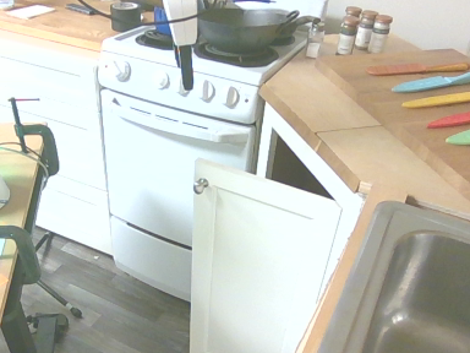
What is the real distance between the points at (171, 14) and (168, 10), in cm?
0.8
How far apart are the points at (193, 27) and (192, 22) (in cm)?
0.8
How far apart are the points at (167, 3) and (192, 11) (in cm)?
4.1
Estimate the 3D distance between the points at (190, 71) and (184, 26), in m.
0.109
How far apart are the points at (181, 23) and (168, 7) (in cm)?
3.1
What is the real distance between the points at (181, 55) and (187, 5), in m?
0.101
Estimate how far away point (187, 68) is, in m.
0.850
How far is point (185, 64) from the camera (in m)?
0.844
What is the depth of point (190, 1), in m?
0.741
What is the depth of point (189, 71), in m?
0.856
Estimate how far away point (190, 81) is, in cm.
87.3
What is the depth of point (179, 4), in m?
0.740
